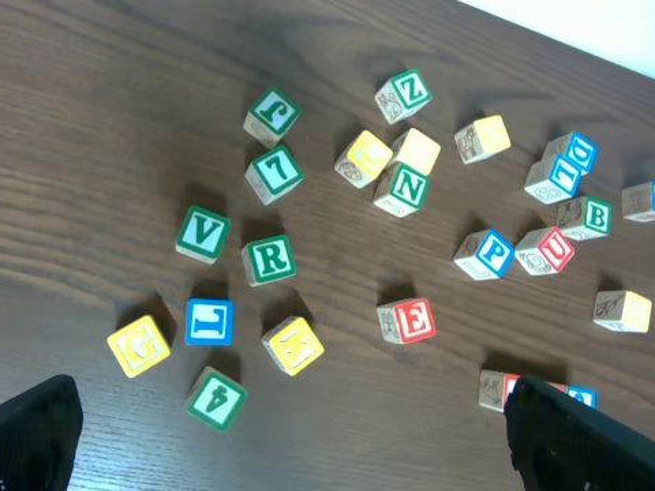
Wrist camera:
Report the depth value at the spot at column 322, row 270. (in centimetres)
Close to 35.4 cm.

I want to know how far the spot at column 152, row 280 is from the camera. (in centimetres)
Around 31.0 cm.

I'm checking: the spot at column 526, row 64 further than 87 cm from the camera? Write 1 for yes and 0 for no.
0

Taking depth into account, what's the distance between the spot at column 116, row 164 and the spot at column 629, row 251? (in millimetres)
484 mm or so.

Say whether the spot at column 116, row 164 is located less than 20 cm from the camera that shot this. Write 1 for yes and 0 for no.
0

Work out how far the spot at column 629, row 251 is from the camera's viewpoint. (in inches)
The depth is 18.3 in.

